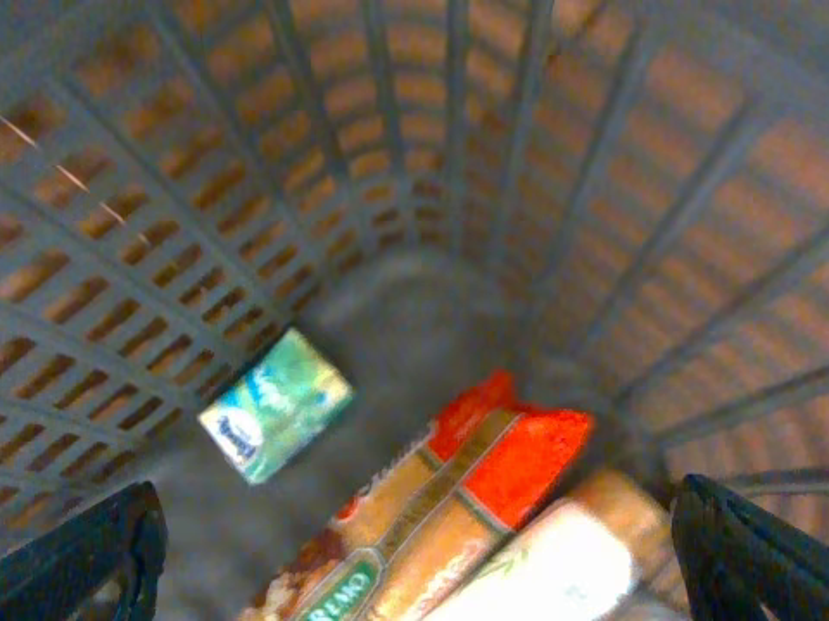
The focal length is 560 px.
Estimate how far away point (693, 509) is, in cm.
8.9
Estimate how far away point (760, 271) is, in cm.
17.4
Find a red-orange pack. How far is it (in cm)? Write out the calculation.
Position in the image: (501, 466)
Opposite edges: (377, 477), (469, 572)
Span in the image = sqrt((469 - 377)^2 + (572 - 477)^2) = 132 px
Actual span: about 6.4 cm
Distance = focal length * actual span / span in the image = 560 * 6.4 / 132 = 27.2 cm
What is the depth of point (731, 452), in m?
0.24
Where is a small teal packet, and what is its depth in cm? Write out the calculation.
Position in the image: (277, 406)
Opposite edges: (225, 458), (327, 360)
Span in the image = sqrt((327 - 225)^2 + (458 - 360)^2) = 141 px
Actual span: about 8.0 cm
Distance = focal length * actual span / span in the image = 560 * 8.0 / 141 = 31.8 cm
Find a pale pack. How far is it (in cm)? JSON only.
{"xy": [560, 578], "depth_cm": 25.5}
